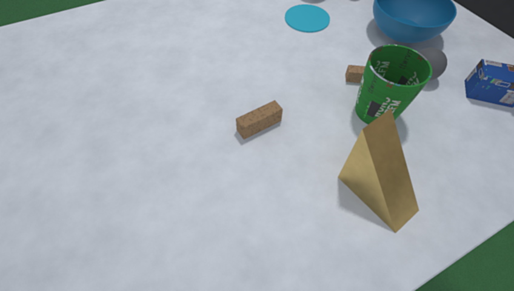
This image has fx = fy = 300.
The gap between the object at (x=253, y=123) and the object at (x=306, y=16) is 22.7 centimeters.
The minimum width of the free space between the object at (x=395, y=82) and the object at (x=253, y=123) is 12.2 centimeters.
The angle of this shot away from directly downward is 34°.
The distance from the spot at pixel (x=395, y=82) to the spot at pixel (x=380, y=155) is 18.9 centimeters.
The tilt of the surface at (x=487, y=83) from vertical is 0°.
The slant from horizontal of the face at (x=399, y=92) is 88°.
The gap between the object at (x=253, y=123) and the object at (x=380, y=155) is 12.8 centimeters.
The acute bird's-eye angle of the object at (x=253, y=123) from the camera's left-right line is 32°.
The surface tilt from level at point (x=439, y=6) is 73°.
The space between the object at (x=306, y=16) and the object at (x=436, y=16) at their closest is 8.5 centimeters.
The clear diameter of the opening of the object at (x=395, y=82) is 8.2 centimeters.
